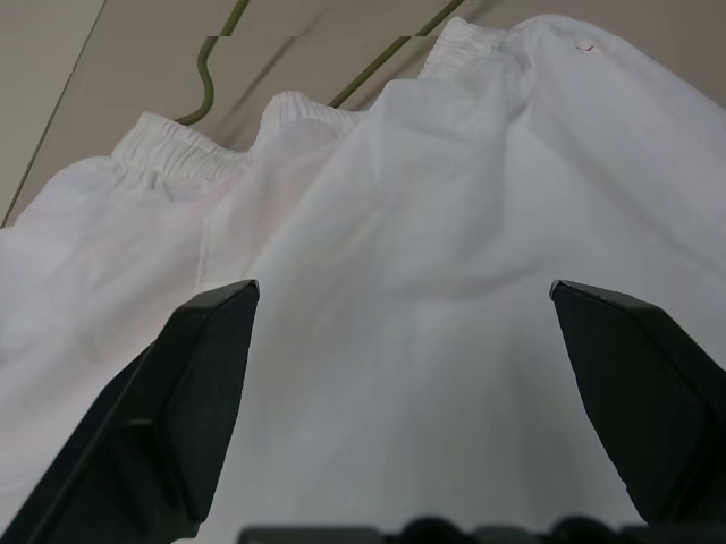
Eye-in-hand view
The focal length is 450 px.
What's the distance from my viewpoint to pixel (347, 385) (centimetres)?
15.6 cm.
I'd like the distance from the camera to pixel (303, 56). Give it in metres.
0.260 m.
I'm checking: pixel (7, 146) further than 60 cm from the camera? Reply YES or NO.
NO.
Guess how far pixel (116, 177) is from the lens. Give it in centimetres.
22.1 cm.
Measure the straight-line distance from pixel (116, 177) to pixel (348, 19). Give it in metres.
0.161 m.
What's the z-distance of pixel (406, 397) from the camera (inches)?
5.9 in.
